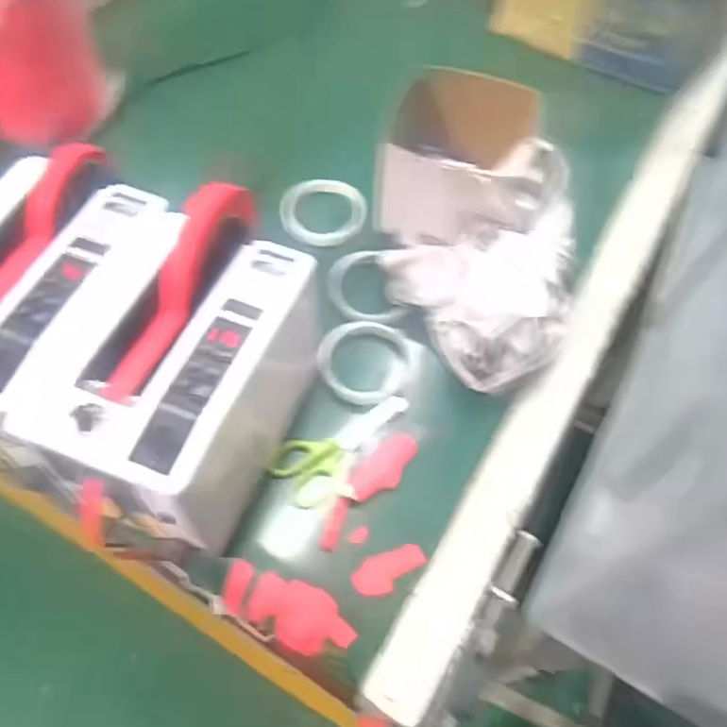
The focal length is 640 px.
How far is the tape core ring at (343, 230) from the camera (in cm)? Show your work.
Edge pixels: (279, 213), (366, 213)
Physical span parallel to the image plane: about 9.6 cm
Span in the image = 366 - 279 = 87 px
Distance = focal length * physical span / span in the image = 640 * 9.6 / 87 = 70.6 cm
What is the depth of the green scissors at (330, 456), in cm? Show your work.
Edge pixels: (269, 467), (408, 407)
Physical span parallel to the image plane: about 13.4 cm
Span in the image = sqrt((408 - 269)^2 + (467 - 407)^2) = 151 px
Distance = focal length * physical span / span in the image = 640 * 13.4 / 151 = 56.8 cm
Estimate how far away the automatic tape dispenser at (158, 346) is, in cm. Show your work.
Edge pixels: (208, 183), (210, 553)
Physical span parallel to the image plane: about 29.4 cm
Span in the image = sqrt((210 - 208)^2 + (553 - 183)^2) = 370 px
Distance = focal length * physical span / span in the image = 640 * 29.4 / 370 = 50.9 cm
